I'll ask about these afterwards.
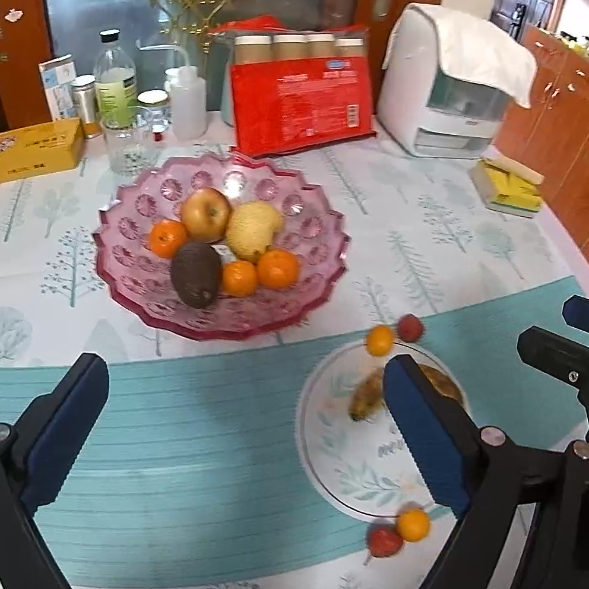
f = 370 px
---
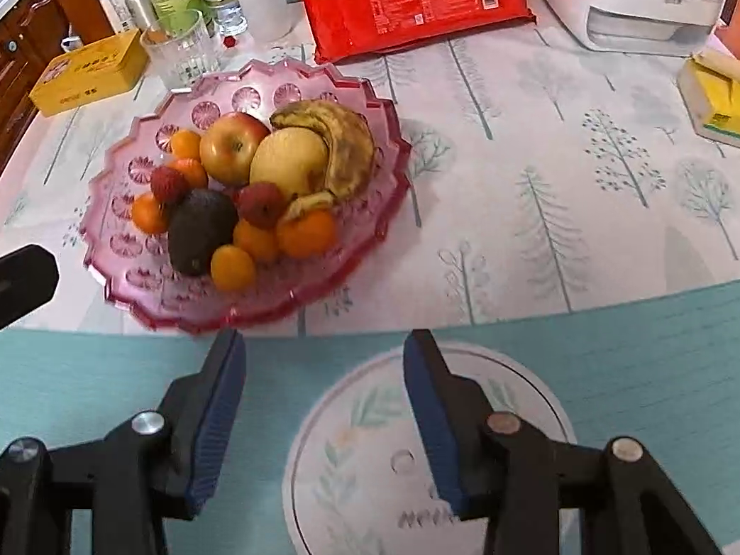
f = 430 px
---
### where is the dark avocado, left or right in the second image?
left

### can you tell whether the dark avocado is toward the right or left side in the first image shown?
left

